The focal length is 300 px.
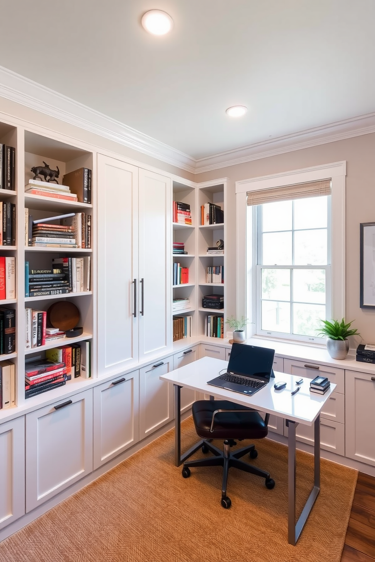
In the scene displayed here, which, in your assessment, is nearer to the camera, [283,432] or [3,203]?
[3,203]

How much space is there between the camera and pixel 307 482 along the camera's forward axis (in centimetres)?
223

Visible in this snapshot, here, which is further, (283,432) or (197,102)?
(283,432)

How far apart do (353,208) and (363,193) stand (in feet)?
0.44

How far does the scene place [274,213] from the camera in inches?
127

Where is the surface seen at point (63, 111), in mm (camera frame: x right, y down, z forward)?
(-886, -1208, 2148)

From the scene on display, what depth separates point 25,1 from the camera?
4.41ft

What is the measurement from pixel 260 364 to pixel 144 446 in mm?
1340

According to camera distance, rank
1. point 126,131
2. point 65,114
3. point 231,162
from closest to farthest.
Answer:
point 65,114 < point 126,131 < point 231,162

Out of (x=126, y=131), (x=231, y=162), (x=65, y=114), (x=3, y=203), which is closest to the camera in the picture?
(x=3, y=203)

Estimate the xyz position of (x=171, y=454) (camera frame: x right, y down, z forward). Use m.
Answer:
(-0.14, 1.48, 2.57)

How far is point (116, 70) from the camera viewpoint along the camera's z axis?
183 cm

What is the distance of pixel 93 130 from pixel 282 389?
2396mm

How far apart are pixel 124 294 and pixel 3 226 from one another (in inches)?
40.4

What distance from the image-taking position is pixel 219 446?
2.69 metres

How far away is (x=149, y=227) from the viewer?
109 inches

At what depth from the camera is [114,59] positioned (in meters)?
1.73

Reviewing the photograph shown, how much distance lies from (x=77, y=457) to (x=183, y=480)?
804 millimetres

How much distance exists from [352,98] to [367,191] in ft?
2.40

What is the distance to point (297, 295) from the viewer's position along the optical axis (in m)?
3.07

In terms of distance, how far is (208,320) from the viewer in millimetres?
3451

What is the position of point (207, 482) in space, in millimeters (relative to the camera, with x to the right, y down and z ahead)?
(150, 1499, 2232)

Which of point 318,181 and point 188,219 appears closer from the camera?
point 318,181
